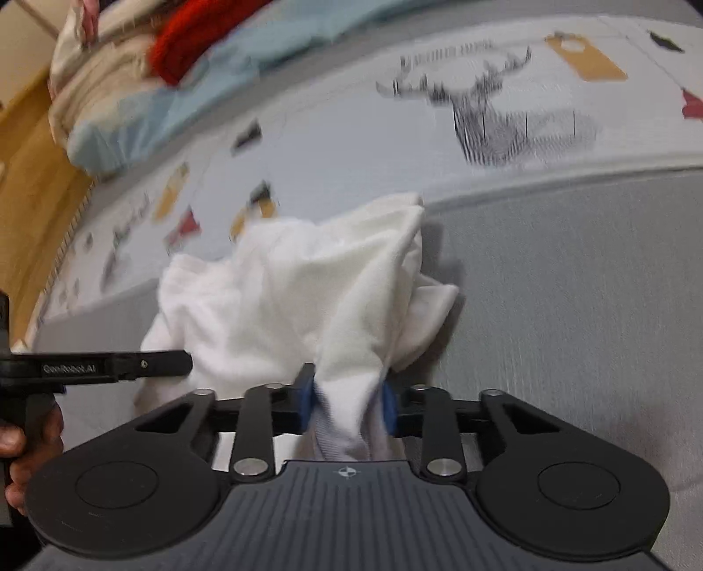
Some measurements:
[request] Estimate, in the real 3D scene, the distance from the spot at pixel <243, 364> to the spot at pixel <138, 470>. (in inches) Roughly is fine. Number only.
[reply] 5
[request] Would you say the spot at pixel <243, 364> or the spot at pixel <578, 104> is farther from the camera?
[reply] spot at pixel <578, 104>
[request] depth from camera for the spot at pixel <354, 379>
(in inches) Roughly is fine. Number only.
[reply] 5
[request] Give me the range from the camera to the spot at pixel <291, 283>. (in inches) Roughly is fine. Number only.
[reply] 6
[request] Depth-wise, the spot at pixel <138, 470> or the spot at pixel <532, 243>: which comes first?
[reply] spot at pixel <138, 470>
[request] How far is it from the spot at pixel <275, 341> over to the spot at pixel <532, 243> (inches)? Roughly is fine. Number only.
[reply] 6
